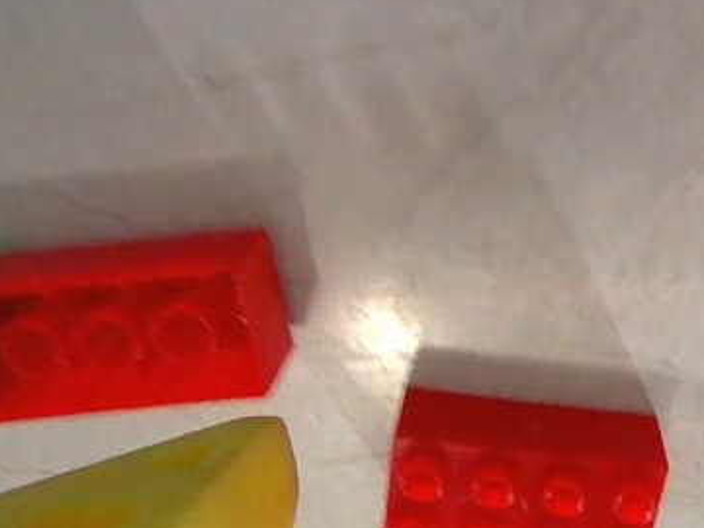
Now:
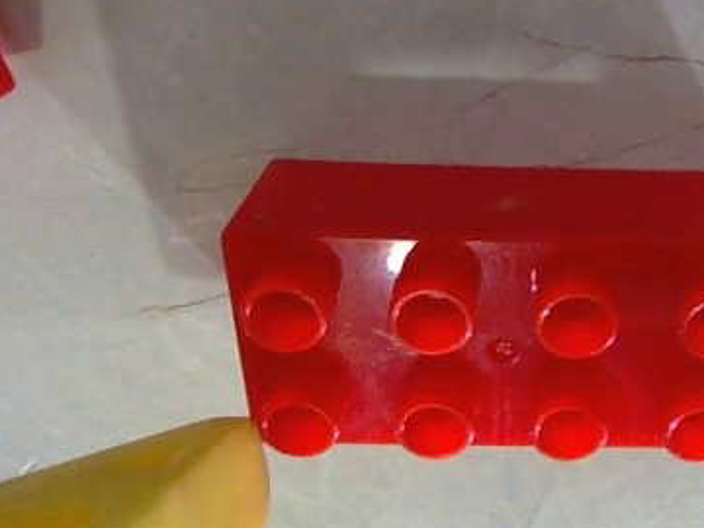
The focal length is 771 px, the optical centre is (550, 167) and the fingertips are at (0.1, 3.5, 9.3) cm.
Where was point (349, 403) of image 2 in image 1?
out of view
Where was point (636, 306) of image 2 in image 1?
[593, 492]
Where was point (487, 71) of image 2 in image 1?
[533, 354]
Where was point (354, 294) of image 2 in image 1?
[454, 473]
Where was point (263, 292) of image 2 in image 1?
[413, 471]
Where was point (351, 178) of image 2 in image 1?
[457, 406]
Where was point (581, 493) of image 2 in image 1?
out of view
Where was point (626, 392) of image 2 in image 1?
out of view
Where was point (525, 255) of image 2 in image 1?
[541, 460]
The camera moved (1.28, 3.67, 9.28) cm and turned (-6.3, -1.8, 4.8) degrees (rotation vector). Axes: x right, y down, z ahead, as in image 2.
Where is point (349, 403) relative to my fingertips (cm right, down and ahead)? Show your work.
Same point in image 1: out of view, so can't triangulate
Depth by eye ≈ 9.3 cm
Right of the camera = (x − centre x) × depth / focal length = (349 − 550) × 9.3 / 771 = -2.4 cm
Down from the camera = (y − centre y) × depth / focal length = (403 − 167) × 9.3 / 771 = 2.8 cm
Offset = (right, down, depth) − fingertips = (-2.4, 2.8, 9.3) − (0.1, 3.5, 9.3) = (-2.5, -0.7, 0.0) cm
Between the fingers? maybe
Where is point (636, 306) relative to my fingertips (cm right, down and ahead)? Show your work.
Same point in image 1: (593, 492)
Lens distortion: small
With the camera's turn undone = (593, 492) rotated by (6.3, 1.8, -4.8) degrees = (638, 392)
Shift in y = 392 − 306 = 86 px
Pixels from centre = 392 − 167 = 225 px
Depth = (focal length × move down − pixels from centre × move ahead) / shift = (771 × 3.67 − 225 × 9.28) / 86 = (2829.57 − 2088) / 86 = 741.57 / 86 = 8.6 cm
Right of the camera = (x − centre x) × depth / focal length = (636 − 550) × 8.6 / 771 = 1.0 cm
Down from the camera = (y − centre y) × depth / focal length = (306 − 167) × 8.6 / 771 = 1.6 cm
Offset = (right, down, depth) − fingertips = (1.0, 1.6, 8.6) − (0.1, 3.5, 9.3) = (0.9, -1.9, -0.7) cm
Between the fingers? no
